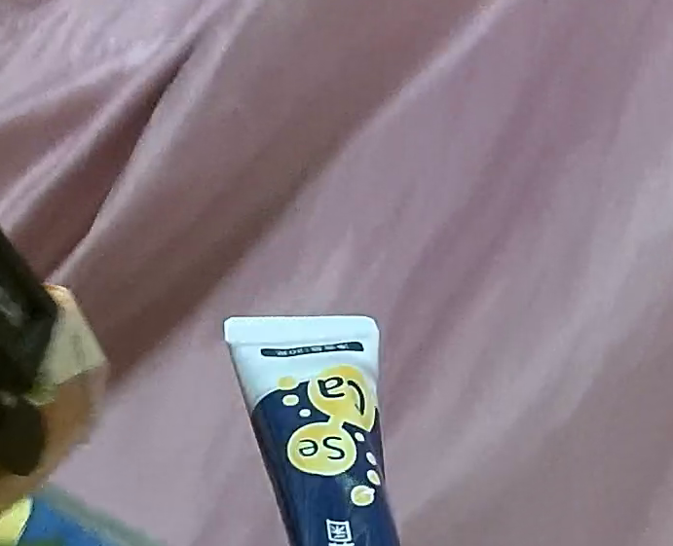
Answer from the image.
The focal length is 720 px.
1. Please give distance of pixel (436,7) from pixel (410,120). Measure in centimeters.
Approx. 9.7 cm.
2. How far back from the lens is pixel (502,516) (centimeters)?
Approx. 40.7 cm.
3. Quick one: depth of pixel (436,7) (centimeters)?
Approx. 53.7 cm.
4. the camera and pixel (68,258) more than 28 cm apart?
Yes.
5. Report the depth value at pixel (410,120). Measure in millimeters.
Approx. 539 mm.
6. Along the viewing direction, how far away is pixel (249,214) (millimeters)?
Approx. 520 mm.
